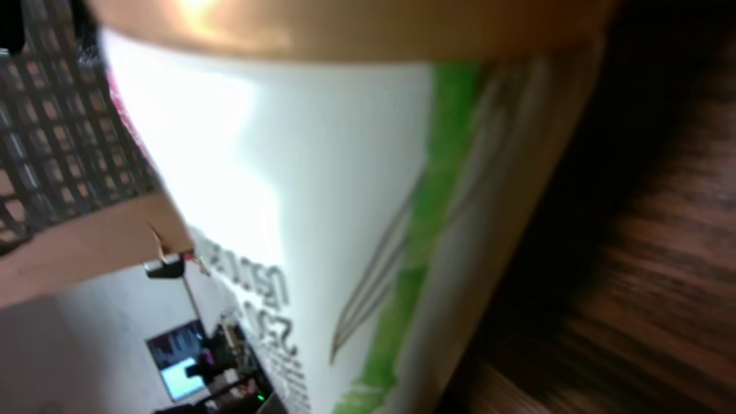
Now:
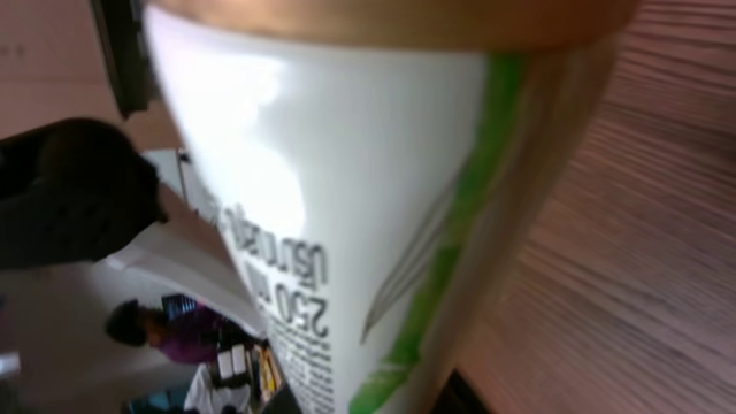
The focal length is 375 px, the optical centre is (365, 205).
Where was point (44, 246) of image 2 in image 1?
out of view
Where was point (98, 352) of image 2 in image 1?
out of view
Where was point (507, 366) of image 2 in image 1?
out of view
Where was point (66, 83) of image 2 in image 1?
out of view
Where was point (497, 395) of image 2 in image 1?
out of view
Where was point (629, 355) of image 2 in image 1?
out of view
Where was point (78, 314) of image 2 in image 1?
out of view
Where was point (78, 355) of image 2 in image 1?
out of view
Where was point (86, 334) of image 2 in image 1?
out of view
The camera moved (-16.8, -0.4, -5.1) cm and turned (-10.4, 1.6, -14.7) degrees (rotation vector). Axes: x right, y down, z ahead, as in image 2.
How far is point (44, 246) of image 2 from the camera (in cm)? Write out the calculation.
Same point in image 1: out of view, so can't triangulate
Estimated depth ≈ 23.0 cm
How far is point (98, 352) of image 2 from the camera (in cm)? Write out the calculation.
Same point in image 1: out of view, so can't triangulate
Estimated depth ≈ 298.3 cm
